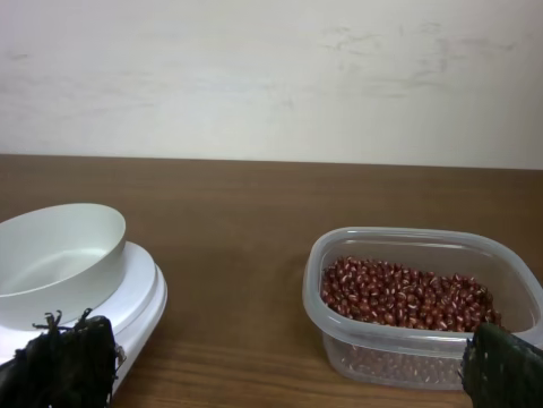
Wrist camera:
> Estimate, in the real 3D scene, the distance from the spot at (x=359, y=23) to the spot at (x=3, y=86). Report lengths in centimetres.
60.9 cm
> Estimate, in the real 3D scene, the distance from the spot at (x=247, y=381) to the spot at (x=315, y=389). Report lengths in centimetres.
5.1 cm
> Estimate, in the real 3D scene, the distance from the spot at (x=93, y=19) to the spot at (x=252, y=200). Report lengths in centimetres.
37.9 cm
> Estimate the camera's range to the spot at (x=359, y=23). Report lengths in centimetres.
51.7 cm
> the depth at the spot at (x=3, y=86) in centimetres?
66.3 cm
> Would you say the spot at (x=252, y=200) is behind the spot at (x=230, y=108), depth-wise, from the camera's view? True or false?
False
